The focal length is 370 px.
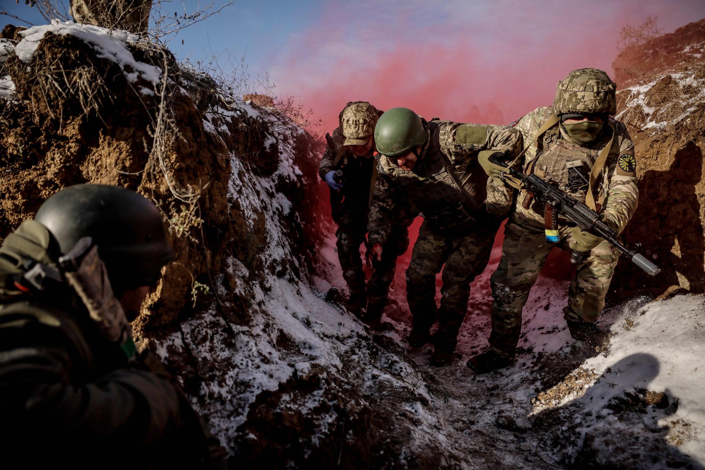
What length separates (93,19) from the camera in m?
2.98

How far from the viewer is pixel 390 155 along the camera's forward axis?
12.0 feet

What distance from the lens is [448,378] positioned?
12.1 feet

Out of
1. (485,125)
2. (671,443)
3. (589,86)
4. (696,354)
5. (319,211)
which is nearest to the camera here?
(671,443)

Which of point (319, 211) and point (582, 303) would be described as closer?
point (582, 303)

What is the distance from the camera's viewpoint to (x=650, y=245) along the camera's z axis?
379cm

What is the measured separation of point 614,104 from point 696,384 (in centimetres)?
212

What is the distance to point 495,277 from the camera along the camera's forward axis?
3.69m

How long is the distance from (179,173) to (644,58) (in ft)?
37.1

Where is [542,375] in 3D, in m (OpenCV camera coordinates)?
(1.67, 1.24, 3.29)

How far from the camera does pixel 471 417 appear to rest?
114 inches

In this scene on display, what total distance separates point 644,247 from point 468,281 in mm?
1774

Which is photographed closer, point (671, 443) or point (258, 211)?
point (671, 443)

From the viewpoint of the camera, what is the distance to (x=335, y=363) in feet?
8.66

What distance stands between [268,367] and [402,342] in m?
2.53

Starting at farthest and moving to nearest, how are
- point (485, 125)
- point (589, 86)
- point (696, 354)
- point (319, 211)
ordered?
point (319, 211), point (485, 125), point (589, 86), point (696, 354)

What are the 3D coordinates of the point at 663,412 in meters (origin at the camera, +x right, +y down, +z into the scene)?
(1.91, 1.09, 2.29)

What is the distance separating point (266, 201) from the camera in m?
4.39

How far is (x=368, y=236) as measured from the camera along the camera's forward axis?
4.17 metres

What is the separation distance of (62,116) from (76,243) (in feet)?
4.36

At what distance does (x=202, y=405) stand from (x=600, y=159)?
335 cm

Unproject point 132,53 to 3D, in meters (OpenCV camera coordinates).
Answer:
(-1.29, -1.06, 2.18)

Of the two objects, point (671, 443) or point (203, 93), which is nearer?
point (671, 443)
